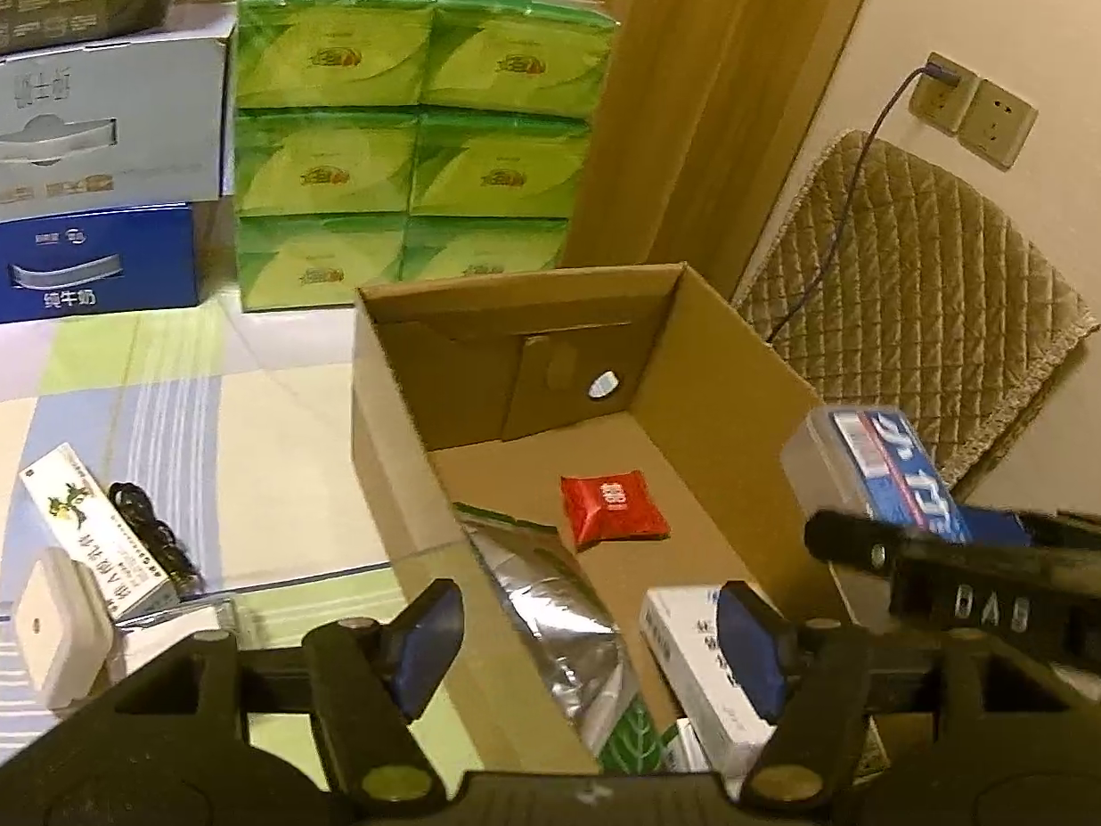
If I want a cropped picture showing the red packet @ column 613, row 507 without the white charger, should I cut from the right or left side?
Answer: Left.
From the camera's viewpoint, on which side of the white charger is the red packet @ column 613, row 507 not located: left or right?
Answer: Left.
